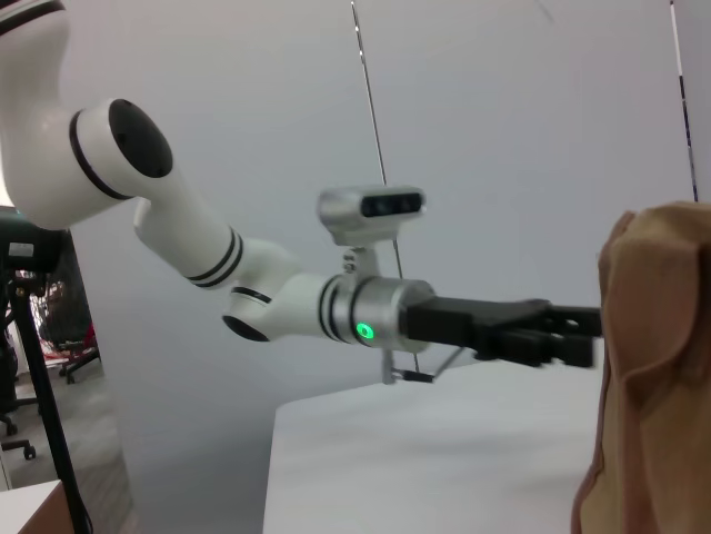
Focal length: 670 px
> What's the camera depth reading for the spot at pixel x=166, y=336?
I'd estimate 85.7 cm.
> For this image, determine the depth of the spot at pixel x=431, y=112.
About 86.7 cm from the camera.
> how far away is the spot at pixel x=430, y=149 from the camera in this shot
Roughly 87.1 cm from the viewpoint.
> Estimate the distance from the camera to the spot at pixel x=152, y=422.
Roughly 86.6 cm.
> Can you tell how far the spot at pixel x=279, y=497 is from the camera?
I'd say 59.3 cm.
